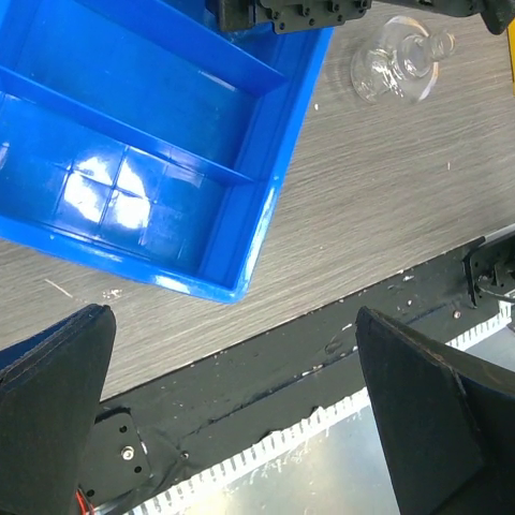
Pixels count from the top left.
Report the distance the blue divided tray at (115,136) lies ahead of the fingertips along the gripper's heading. About 193 mm.
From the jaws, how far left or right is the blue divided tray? 91 mm left.
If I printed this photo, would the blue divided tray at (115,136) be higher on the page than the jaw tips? Yes.
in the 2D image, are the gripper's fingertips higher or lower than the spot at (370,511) Higher.
